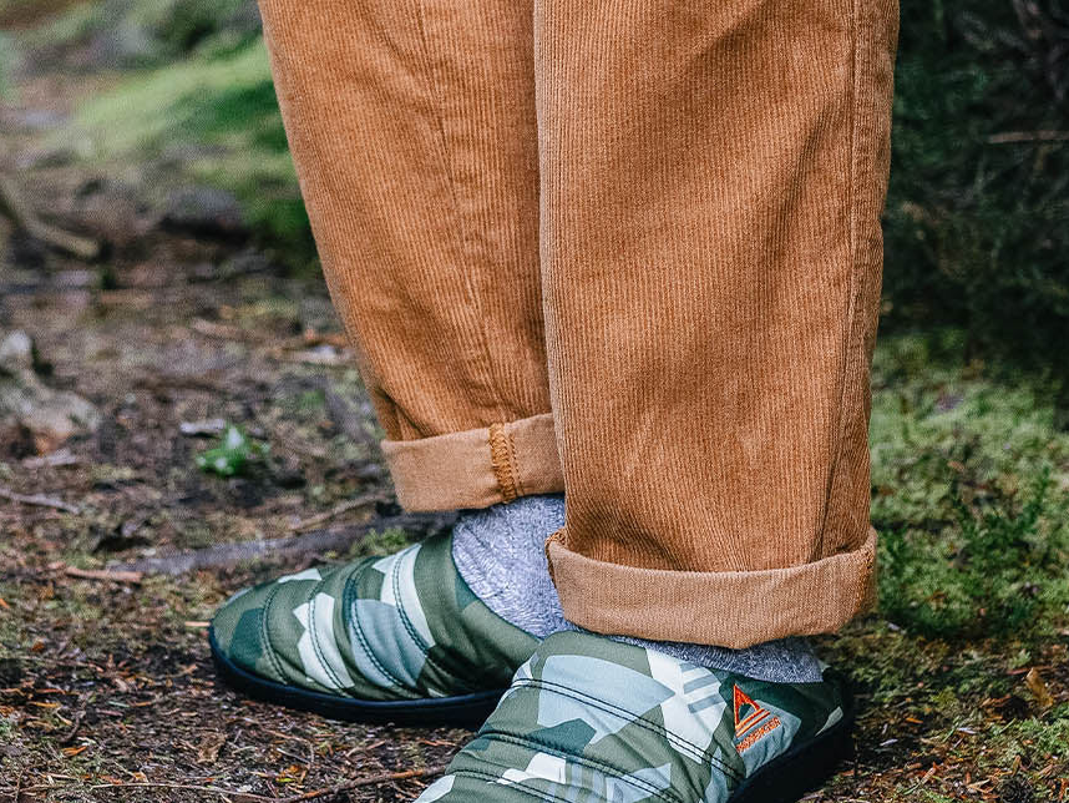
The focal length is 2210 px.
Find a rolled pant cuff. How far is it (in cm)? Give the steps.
Position in the image: (713, 599)
Endpoints: (558, 592), (871, 599)
Size in the image = sqrt((871 - 558)^2 + (599 - 592)^2) = 313 px
Actual size ≈ 16.9 cm
Depth = focal length * actual size / size in the image = 2210 * 16.9 / 313 = 119.3 cm
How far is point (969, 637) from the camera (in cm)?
143.4
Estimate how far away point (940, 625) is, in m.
1.433
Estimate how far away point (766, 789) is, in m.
1.235
